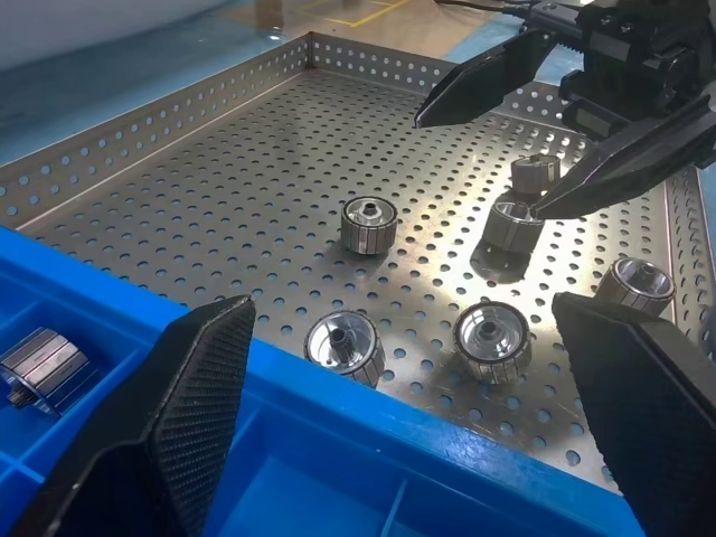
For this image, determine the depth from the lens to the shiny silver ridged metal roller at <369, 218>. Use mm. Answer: Somewhere near 274mm.
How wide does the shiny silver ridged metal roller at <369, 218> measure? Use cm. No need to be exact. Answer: Maybe 3cm.
